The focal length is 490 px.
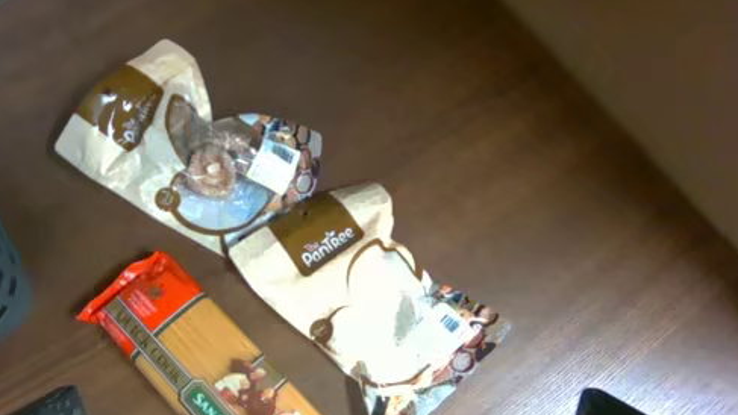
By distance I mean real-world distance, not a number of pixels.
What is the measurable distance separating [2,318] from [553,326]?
49.3cm

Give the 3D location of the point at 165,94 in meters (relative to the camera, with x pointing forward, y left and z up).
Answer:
(0.457, 0.192, 0.107)

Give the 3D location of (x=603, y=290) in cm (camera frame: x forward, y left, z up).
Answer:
(50.2, -23.2, -8.3)

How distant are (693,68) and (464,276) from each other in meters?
0.285

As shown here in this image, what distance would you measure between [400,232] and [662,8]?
0.316 metres

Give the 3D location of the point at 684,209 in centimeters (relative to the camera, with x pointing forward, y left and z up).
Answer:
(54.5, -33.3, -0.3)

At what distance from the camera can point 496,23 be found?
608 mm

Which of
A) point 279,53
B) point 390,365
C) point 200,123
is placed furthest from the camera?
point 279,53

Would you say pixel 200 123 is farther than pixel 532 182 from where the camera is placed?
No

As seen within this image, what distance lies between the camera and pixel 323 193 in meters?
0.490

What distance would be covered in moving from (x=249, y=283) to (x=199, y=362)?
0.272 ft

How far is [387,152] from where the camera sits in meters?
0.527

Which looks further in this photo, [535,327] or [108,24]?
[108,24]

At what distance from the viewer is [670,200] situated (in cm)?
54.7

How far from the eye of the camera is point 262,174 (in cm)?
47.3

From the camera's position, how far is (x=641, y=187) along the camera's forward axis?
549mm

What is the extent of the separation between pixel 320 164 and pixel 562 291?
274 mm

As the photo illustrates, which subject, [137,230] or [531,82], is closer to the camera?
[137,230]

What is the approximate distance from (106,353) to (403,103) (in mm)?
390

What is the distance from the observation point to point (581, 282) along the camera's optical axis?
0.501m

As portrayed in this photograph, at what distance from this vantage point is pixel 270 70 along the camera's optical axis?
546mm

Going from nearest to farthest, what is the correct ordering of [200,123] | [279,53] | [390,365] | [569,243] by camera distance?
[390,365]
[200,123]
[569,243]
[279,53]

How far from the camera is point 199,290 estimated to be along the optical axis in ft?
1.412
